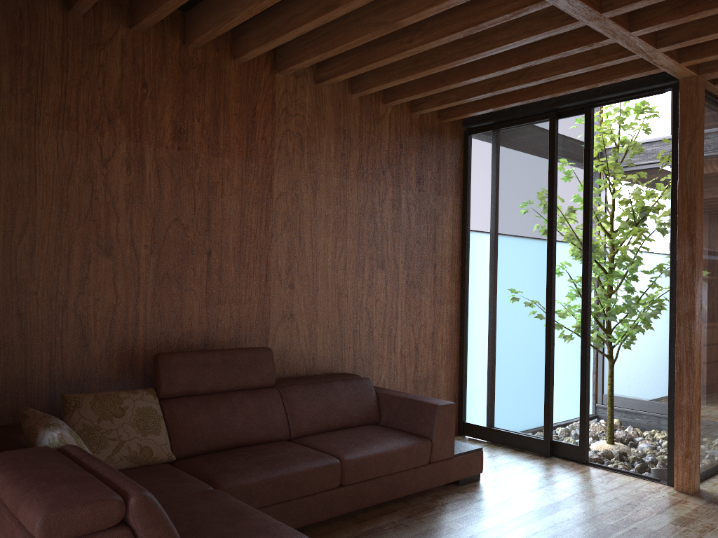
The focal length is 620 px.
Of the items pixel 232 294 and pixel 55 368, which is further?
pixel 232 294

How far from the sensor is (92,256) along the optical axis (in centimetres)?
286

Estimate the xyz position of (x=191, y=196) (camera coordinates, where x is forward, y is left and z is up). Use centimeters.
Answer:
(319, 91, 39)

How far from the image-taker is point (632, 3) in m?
2.59

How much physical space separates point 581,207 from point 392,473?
2.11m

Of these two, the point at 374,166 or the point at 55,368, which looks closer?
the point at 55,368

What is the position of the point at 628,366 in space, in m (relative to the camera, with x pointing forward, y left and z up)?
(5.80, -2.42, -0.87)

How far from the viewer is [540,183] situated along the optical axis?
4.17 m

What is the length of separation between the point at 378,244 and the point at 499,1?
5.74ft

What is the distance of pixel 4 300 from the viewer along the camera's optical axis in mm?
2621

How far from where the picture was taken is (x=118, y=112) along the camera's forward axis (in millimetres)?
2940

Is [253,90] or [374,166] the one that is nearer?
[253,90]

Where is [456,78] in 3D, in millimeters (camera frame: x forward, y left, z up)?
(3643, -513, 1141)

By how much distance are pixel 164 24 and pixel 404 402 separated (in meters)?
2.33

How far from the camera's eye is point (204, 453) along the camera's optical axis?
9.26 feet

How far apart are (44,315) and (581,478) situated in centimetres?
298

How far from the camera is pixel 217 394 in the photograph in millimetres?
2997

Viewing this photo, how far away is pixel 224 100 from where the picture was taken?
10.9ft

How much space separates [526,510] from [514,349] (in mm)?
1387

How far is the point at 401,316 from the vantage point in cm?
421

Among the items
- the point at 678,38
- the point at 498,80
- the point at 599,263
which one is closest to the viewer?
the point at 678,38

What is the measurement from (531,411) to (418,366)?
810 mm

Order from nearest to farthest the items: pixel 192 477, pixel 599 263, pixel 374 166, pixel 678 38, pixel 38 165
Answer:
1. pixel 192 477
2. pixel 38 165
3. pixel 678 38
4. pixel 374 166
5. pixel 599 263
